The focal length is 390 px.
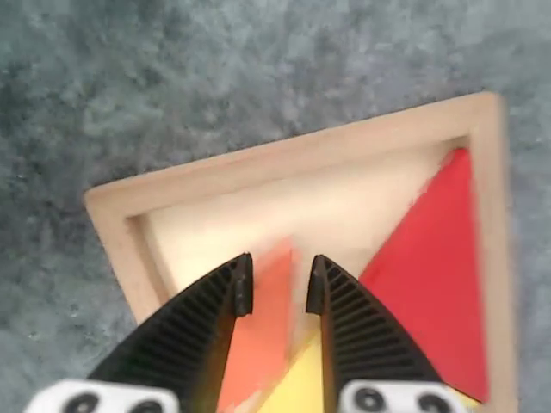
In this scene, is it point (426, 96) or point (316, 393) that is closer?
point (426, 96)

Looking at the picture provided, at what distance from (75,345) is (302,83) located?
122 mm

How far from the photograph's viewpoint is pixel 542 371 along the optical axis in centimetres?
15.5

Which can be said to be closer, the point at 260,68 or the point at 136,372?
the point at 136,372

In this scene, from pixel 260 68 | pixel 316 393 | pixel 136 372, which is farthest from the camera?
pixel 316 393

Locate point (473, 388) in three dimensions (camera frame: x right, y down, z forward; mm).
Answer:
(75, 69, 145)

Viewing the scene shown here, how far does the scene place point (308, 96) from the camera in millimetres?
117

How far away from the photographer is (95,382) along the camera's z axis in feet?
0.248

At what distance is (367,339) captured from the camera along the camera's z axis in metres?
0.089

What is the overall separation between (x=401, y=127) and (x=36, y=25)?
108 millimetres

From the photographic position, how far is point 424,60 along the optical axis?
11.5cm

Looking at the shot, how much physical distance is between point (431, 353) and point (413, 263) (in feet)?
0.119

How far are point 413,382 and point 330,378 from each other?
0.054 feet

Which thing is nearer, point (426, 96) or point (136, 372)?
point (136, 372)

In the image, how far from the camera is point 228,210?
0.127m

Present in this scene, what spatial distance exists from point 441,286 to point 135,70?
0.118 metres

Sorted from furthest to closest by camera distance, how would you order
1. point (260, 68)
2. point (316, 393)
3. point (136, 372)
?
point (316, 393)
point (260, 68)
point (136, 372)

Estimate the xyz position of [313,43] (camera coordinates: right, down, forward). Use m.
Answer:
(0.012, -0.045, 0.112)

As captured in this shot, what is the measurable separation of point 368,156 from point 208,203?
5.2 cm

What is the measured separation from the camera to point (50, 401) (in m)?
0.070

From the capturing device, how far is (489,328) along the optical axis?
13.8cm

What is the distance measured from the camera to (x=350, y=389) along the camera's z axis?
0.238ft

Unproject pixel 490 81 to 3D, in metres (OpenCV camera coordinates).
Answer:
(0.066, -0.036, 0.118)
